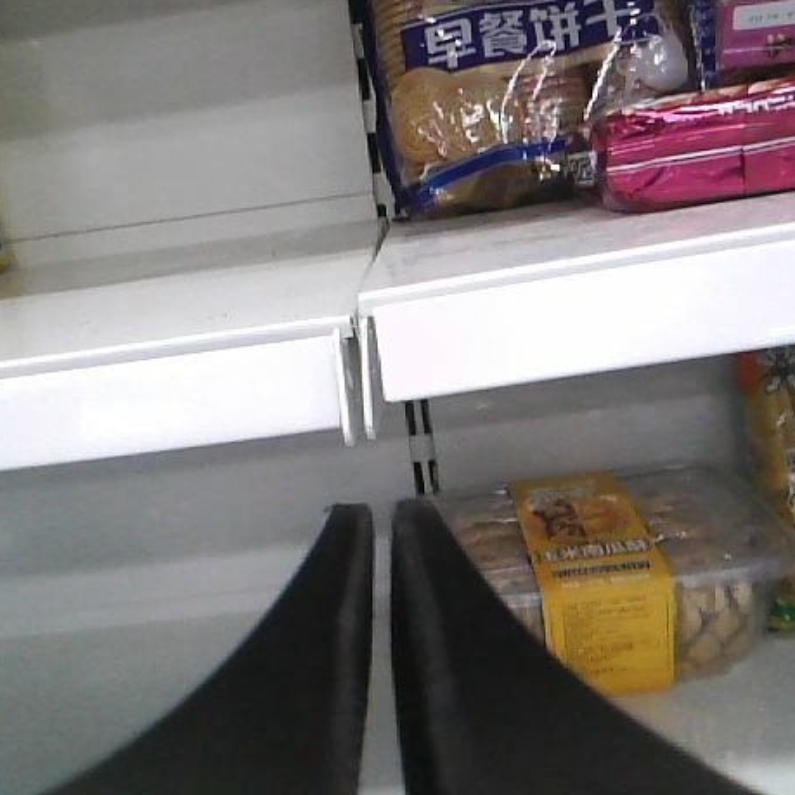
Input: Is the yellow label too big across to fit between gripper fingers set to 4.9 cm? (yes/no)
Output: yes
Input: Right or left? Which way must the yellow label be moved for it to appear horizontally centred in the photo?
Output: left
